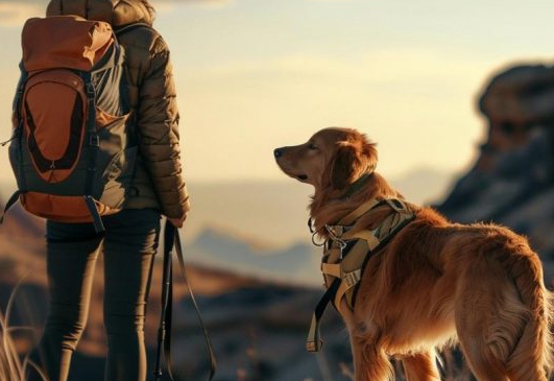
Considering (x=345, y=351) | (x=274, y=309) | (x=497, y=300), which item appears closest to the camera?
(x=497, y=300)

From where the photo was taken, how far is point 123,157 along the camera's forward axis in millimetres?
4964

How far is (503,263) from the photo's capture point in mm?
4681

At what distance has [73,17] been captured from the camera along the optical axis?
4.88 metres

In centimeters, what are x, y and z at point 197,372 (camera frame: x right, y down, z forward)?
(-187, 428, 2316)

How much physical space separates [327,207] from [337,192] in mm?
101

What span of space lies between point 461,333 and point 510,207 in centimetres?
1730

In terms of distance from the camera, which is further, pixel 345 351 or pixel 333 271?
pixel 345 351

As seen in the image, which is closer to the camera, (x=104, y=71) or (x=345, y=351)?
(x=104, y=71)

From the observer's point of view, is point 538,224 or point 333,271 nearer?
point 333,271

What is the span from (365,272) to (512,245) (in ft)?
2.70

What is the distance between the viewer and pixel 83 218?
4933 millimetres

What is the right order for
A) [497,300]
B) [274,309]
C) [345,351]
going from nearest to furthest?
[497,300] → [345,351] → [274,309]

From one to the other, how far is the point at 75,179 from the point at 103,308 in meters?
0.77

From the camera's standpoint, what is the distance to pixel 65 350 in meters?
5.15

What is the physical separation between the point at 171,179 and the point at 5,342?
116cm

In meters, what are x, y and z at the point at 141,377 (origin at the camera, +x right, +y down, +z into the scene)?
(-0.72, 0.99, 5.19)

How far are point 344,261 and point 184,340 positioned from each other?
2064 centimetres

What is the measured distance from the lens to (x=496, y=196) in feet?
72.0

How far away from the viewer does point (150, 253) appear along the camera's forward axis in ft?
17.0

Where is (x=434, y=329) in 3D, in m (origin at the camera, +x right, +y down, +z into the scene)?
(0.79, 0.69, 4.92)

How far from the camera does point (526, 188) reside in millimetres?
21807

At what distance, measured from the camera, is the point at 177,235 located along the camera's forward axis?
17.9 feet
